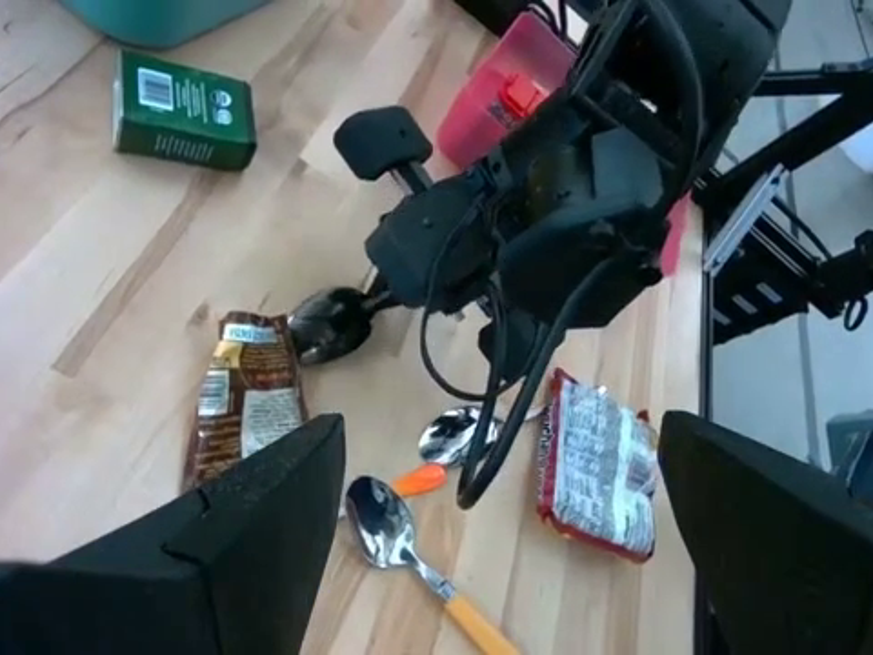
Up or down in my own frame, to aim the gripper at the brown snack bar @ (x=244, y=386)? down
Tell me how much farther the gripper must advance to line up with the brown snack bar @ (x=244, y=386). about 20.2 cm
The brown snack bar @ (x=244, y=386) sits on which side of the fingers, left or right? left
